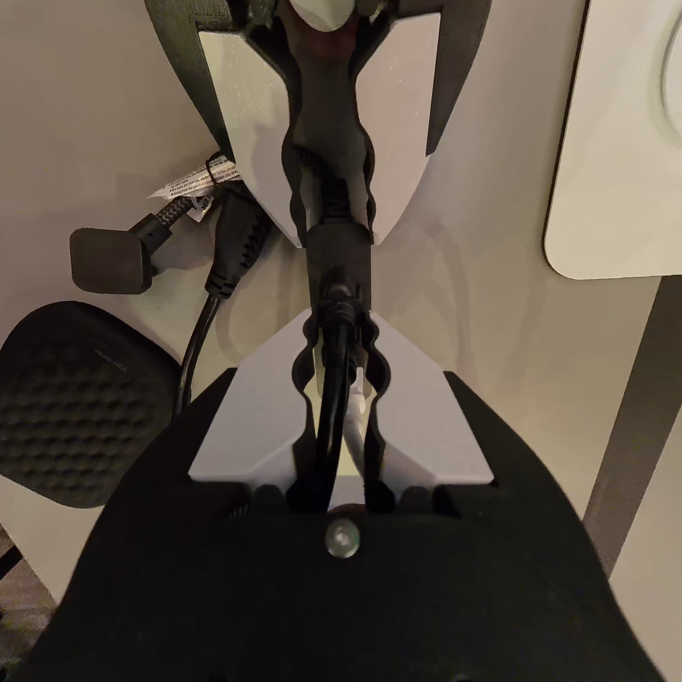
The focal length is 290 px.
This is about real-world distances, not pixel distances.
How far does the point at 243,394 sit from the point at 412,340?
15.3 cm

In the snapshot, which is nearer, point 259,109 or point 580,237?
point 259,109

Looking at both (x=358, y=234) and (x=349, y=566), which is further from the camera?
(x=358, y=234)

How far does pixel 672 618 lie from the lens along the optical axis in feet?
1.065

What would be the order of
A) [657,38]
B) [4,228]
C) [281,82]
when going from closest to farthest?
[281,82], [657,38], [4,228]

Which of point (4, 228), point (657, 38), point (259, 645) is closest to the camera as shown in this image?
point (259, 645)

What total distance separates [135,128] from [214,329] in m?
0.127

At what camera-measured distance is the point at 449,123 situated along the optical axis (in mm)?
164

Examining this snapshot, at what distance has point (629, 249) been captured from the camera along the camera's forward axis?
0.600 feet

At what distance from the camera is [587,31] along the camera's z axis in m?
0.145

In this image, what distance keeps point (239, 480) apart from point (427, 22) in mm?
134

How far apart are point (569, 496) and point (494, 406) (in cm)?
12.9

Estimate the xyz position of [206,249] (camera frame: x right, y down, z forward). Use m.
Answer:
(-0.090, -0.061, 0.191)

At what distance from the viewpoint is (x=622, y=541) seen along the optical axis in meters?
0.282

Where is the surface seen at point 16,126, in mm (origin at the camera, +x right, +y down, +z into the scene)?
(-190, -126, 168)

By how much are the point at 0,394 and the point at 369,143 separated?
303mm

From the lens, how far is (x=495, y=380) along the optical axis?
22.2 cm

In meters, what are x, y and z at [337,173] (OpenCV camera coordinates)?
(-0.002, -0.102, 0.174)

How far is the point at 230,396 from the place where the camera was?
8.3cm

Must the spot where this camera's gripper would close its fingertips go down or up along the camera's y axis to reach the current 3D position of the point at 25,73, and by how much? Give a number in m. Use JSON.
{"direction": "up", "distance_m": 0.134}

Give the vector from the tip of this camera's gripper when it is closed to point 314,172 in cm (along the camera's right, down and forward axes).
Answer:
(-1.7, -8.7, 1.9)

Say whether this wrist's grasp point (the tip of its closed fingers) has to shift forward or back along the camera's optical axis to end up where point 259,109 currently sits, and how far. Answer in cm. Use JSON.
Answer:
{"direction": "back", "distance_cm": 4.8}

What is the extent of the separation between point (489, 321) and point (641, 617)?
0.422m

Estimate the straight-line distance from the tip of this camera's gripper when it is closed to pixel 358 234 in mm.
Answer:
49

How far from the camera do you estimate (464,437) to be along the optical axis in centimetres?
7.2

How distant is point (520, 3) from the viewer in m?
0.145
